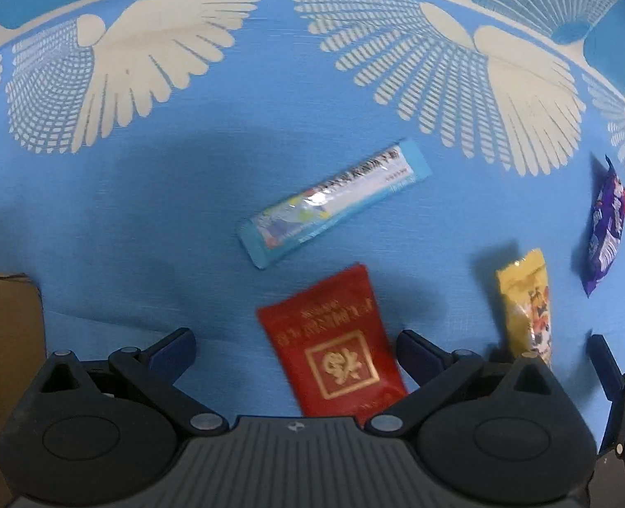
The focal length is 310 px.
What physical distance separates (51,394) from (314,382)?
114 millimetres

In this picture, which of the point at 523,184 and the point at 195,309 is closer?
the point at 195,309

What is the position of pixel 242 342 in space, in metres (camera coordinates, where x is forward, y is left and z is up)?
(0.141, 0.034, -0.043)

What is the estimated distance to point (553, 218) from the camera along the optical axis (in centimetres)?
16.1

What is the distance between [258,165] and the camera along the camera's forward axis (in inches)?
5.96

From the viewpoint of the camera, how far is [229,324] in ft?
0.465

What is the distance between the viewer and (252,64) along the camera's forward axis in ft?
0.519

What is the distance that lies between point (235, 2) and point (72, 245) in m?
0.197

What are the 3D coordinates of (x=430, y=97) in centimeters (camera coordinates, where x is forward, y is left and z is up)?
(16.3, -7.4, 9.7)

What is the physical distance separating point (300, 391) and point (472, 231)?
125 millimetres

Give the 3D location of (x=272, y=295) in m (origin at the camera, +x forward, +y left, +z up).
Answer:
(0.145, 0.019, -0.020)

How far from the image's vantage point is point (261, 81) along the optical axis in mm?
157

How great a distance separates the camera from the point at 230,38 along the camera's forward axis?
0.521 ft

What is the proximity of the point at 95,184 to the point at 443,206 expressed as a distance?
0.201 m

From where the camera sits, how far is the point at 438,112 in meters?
0.162

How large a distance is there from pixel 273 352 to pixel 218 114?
0.131m

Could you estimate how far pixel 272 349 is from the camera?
0.141m

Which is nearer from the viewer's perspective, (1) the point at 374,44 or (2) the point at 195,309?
(2) the point at 195,309

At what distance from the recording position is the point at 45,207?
0.143m

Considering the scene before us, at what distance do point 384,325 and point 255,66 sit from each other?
16.5 centimetres

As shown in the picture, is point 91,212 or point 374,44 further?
point 374,44
